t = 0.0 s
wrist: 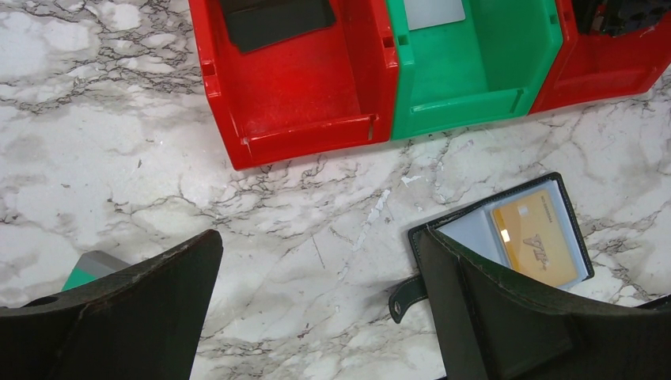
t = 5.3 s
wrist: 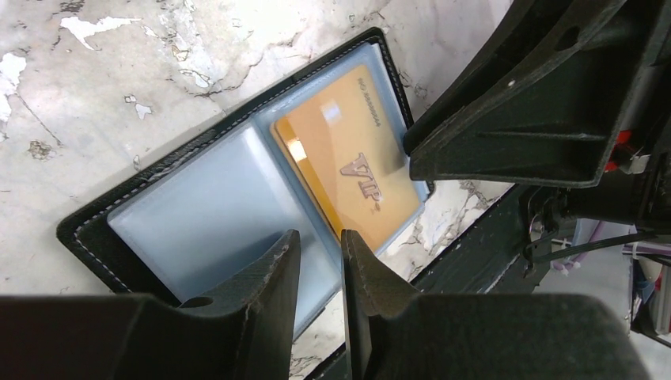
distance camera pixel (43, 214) about 10.3cm
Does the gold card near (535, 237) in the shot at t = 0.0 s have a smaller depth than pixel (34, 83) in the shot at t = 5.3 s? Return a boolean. false
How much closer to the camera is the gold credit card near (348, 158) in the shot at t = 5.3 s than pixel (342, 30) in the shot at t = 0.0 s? 12.7cm
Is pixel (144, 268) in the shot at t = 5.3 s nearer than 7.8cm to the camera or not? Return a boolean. false
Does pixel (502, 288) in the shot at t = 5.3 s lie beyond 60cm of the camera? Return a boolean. false
